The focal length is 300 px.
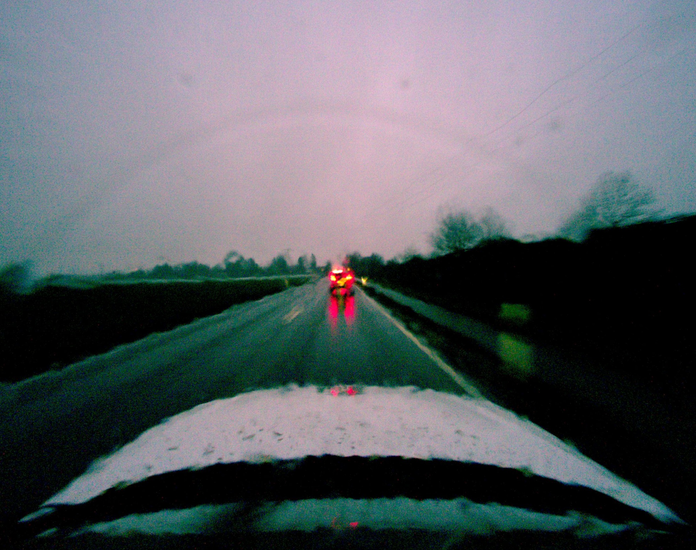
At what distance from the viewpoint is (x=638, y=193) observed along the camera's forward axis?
27236 mm

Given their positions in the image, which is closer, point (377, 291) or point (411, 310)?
point (411, 310)

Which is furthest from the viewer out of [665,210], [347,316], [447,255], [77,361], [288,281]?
[288,281]

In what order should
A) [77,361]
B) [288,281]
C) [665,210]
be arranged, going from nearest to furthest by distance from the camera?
1. [77,361]
2. [665,210]
3. [288,281]

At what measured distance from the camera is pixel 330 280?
21.6 meters

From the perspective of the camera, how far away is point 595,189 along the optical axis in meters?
29.0

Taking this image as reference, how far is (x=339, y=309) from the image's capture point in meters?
21.5

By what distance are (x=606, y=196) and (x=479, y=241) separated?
11.1m

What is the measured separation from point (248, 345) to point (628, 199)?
3476 cm

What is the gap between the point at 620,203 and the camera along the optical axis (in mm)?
27808

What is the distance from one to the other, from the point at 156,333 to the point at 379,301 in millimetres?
10612

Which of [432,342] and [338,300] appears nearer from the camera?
[432,342]

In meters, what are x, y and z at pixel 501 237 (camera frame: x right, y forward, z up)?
(15.10, 30.51, 3.62)

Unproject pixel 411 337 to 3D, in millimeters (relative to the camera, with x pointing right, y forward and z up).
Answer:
(1450, 7067, -1412)

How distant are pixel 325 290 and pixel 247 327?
507 inches

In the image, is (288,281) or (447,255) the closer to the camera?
(447,255)

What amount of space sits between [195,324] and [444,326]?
8.22m

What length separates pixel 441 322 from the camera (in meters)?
9.15

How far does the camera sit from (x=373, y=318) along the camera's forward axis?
9.80 meters

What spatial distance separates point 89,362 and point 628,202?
123ft

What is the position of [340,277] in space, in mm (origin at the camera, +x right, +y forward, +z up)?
(-544, 21537, -164)

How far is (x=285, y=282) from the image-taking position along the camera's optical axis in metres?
34.4

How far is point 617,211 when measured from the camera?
28060 millimetres
